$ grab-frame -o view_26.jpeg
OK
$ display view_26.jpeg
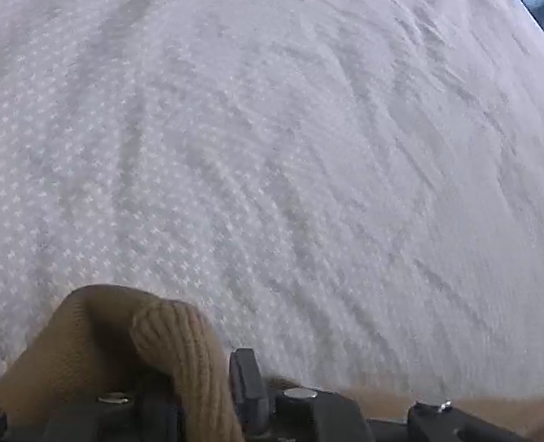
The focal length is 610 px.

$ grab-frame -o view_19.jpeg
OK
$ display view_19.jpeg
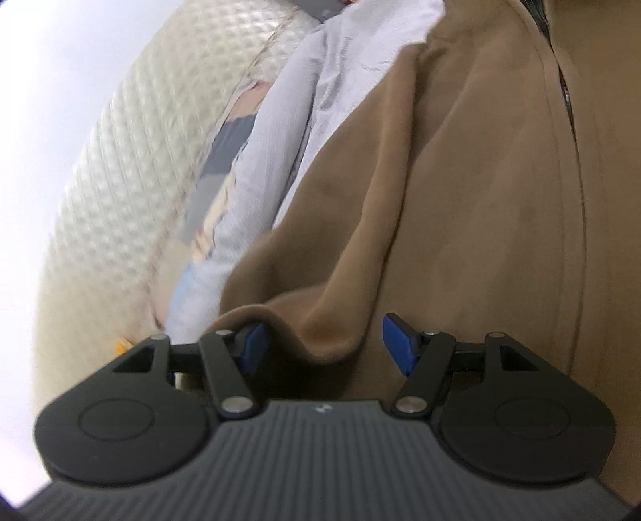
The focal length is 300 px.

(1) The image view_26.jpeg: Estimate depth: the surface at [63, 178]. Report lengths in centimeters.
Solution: ~22.7 cm.
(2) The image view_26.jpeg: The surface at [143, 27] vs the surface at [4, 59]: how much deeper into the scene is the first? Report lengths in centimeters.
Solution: ~5.6 cm.
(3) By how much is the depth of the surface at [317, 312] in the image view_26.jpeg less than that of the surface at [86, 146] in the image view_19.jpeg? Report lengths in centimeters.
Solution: 37.6 cm.
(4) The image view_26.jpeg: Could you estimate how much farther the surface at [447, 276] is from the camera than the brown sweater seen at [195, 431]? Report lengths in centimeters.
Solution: ~23.0 cm.
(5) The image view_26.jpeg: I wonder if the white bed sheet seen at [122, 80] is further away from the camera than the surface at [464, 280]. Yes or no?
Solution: No.
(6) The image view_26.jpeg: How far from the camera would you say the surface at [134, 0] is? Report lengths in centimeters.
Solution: ~29.1 cm.
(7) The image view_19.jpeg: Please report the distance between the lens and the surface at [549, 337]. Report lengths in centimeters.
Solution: ~8.8 cm.
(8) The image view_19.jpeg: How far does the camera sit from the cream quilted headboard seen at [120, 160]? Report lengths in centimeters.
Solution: ~69.9 cm.
